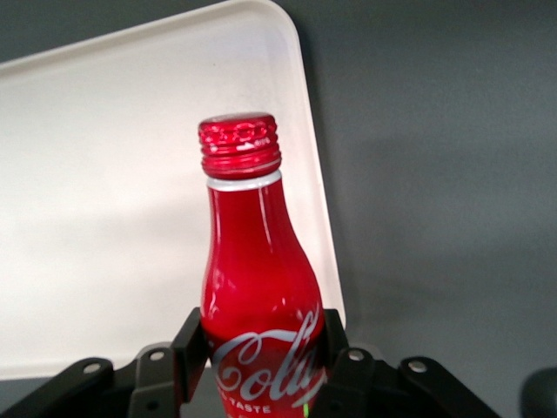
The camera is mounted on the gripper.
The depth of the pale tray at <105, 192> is 11in.
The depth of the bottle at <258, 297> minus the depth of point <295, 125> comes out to -5in.
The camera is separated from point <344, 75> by 9in.
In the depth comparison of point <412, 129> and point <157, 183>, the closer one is point <412, 129>.
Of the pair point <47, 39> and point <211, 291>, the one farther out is point <47, 39>.
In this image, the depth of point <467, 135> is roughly 9in.
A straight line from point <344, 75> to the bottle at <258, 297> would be 7in long.
